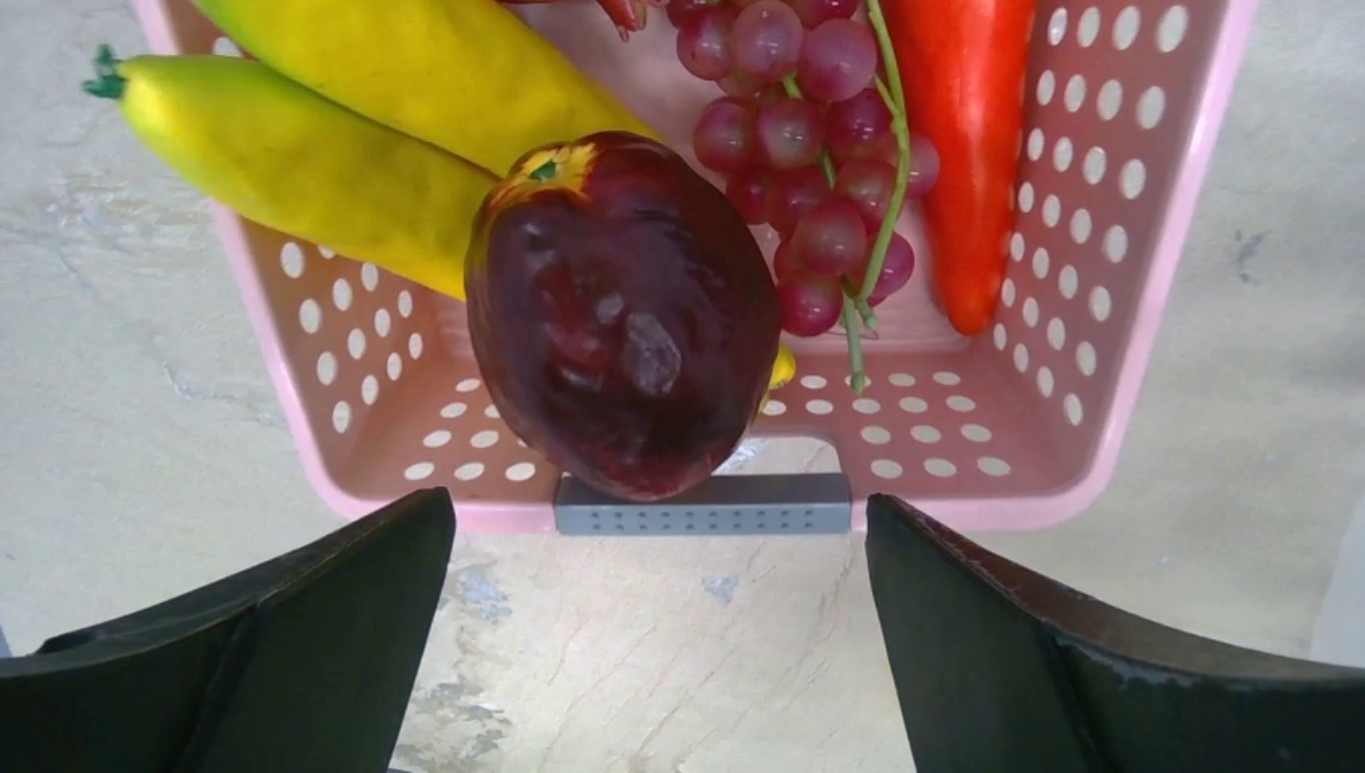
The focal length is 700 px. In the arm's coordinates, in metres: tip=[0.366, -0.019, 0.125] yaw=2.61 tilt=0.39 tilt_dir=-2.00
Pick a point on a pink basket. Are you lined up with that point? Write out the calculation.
Pink basket: at (1113, 242)
Where the gripper would land: (660, 482)
Error right in the image: about 0.104 m
Error up in the image: about 0.048 m
Image right, in the arm's axes = (cos(yaw), sin(yaw)) = (cos(2.61), sin(2.61)) = (-0.862, 0.507)
Image up, in the arm's axes = (-sin(yaw), cos(yaw)) = (-0.507, -0.862)
Move = error right * image right + error up * image up = 0.104 * (-0.862, 0.507) + 0.048 * (-0.507, -0.862) = (-0.114, 0.011) m
Target = tip + move = (0.366, -0.019) + (-0.114, 0.011) = (0.252, -0.008) m
Distance to move = sqrt((-0.114)^2 + 0.011^2) = 0.115 m
Lined up (within 0.02 m)? 0.115 >= 0.02, so no
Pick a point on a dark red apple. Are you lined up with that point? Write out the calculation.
Dark red apple: at (620, 314)
Where the gripper would land: (660, 482)
Error right in the image: about -0.008 m
Error up in the image: about 0.041 m
Image right, in the arm's axes = (cos(yaw), sin(yaw)) = (cos(2.61), sin(2.61)) = (-0.862, 0.507)
Image up, in the arm's axes = (-sin(yaw), cos(yaw)) = (-0.507, -0.862)
Move = error right * image right + error up * image up = -0.008 * (-0.862, 0.507) + 0.041 * (-0.507, -0.862) = (-0.014, -0.039) m
Target = tip + move = (0.366, -0.019) + (-0.014, -0.039) = (0.352, -0.058) m
Distance to move = sqrt((-0.014)^2 + (-0.039)^2) = 0.041 m
Lined up (within 0.02 m)? 0.041 >= 0.02, so no
